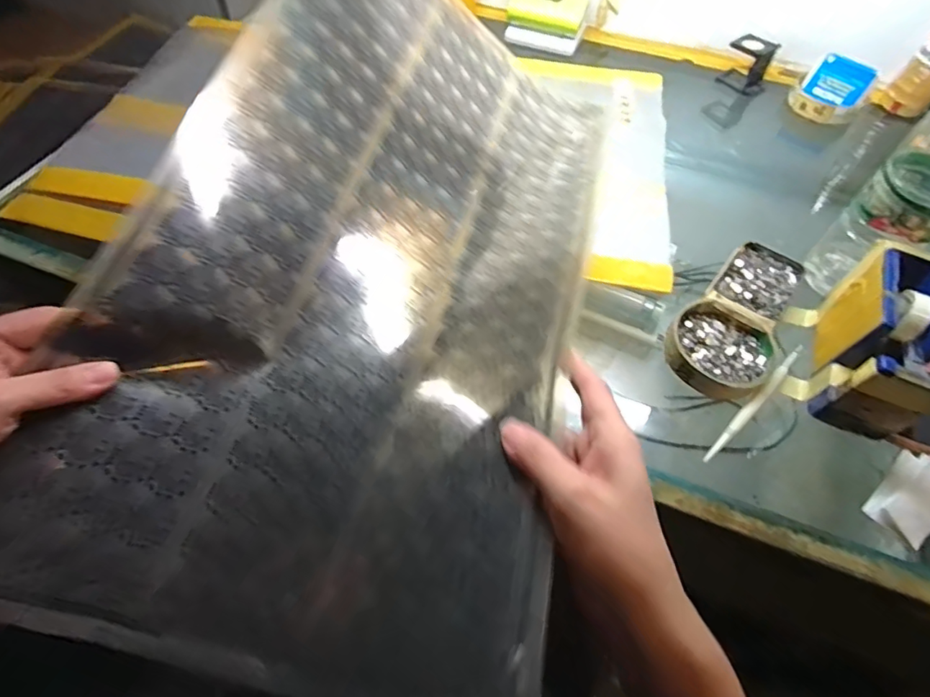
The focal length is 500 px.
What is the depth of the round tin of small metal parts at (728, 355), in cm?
39.8
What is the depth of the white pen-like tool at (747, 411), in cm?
38.1
